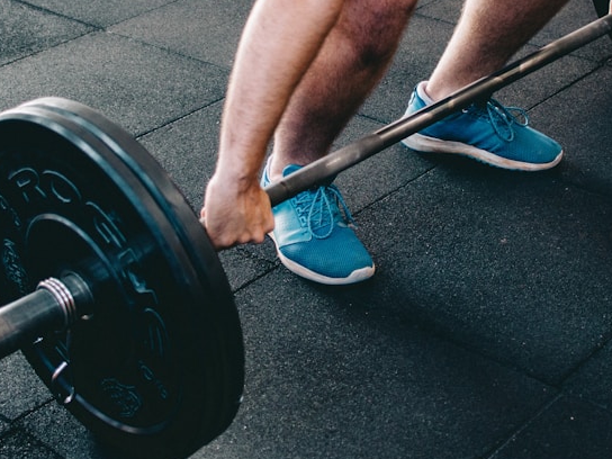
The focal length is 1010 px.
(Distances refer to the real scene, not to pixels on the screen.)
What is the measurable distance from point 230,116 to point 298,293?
1.91 feet

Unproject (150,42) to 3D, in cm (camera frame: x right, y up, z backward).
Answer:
(-44, 52, -281)

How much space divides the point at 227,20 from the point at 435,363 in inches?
61.8

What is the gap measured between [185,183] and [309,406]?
73 centimetres

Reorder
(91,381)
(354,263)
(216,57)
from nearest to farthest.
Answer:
(91,381)
(354,263)
(216,57)

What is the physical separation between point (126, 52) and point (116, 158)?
1.64 m

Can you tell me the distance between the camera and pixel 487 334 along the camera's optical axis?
1740 millimetres

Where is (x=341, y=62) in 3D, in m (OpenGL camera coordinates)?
(0.06, 0.29, -1.76)

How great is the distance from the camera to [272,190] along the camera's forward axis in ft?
4.65

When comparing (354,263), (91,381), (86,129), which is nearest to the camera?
(86,129)

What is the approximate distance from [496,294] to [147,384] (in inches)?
29.2

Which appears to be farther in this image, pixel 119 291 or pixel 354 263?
pixel 354 263

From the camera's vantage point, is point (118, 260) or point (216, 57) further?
point (216, 57)

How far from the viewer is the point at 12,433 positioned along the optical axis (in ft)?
5.04

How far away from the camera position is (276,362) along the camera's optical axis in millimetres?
1681

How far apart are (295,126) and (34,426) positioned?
0.70m

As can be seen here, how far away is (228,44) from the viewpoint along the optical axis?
2.80 metres

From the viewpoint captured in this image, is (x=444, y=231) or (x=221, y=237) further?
(x=444, y=231)

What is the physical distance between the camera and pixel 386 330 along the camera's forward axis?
5.75 ft

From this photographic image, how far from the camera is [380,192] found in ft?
7.03

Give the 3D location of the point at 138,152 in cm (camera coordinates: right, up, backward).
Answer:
(-20, 9, -120)

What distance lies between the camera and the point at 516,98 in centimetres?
252

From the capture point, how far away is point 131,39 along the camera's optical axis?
9.26ft
